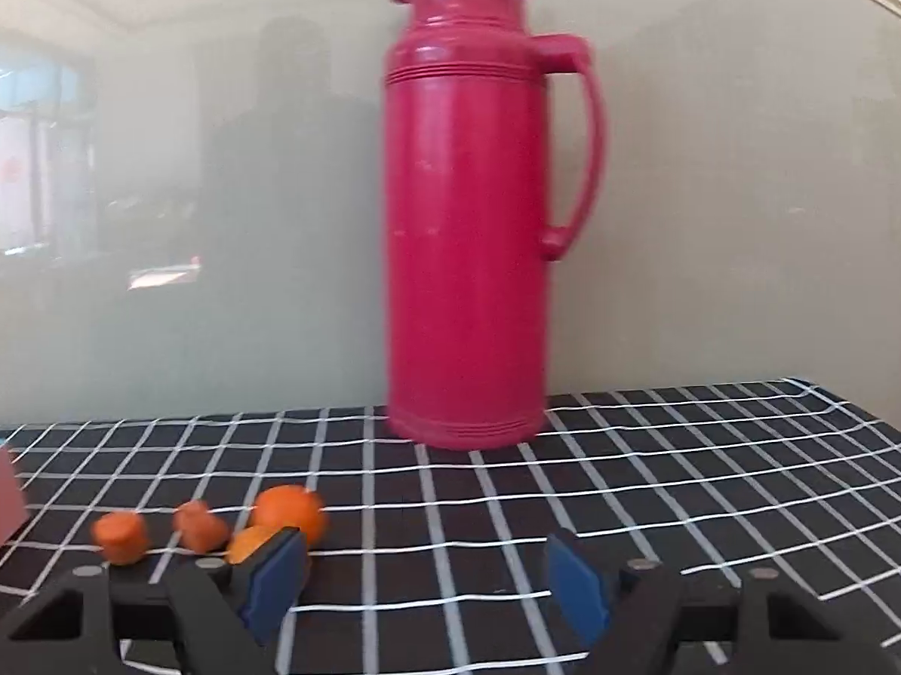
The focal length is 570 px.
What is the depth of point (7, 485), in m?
0.287
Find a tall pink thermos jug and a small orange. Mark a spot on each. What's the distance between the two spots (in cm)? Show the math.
Tall pink thermos jug: at (471, 238), depth ≈ 37.7 cm
Small orange: at (278, 507), depth ≈ 28.3 cm
Offset in the image plane ≈ 19.9 cm
Depth offset = 37.7 - 28.3 = 9.4 cm
Distance = sqrt(offset in the image plane^2 + depth offset^2) = sqrt(19.9^2 + 9.4^2) = 22.0 cm
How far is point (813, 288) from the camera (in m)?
0.536
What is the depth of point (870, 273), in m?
0.538
